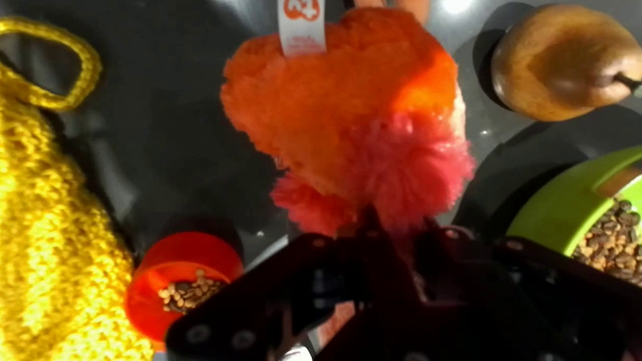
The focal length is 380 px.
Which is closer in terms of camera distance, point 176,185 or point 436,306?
point 436,306

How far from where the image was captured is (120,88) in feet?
0.712

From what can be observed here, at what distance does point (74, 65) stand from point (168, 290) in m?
0.142

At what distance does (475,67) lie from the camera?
248 mm

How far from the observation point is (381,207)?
12.6 centimetres

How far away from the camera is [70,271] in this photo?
0.201 m

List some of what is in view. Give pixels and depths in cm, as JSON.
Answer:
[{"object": "plush toy", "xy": [329, 102], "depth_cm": 12.6}]

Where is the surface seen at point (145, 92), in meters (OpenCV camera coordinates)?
(-0.102, -0.051, 0.220)

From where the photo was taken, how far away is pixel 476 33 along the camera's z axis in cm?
24.5

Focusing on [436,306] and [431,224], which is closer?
[436,306]

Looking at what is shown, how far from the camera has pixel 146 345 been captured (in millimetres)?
221

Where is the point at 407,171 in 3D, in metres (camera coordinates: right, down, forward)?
(0.030, -0.003, 0.128)

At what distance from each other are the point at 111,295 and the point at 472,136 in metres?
0.243

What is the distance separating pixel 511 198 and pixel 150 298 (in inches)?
9.79

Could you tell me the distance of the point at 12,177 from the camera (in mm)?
188

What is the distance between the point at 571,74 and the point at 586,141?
124 millimetres

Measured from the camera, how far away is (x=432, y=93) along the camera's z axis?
0.131 meters
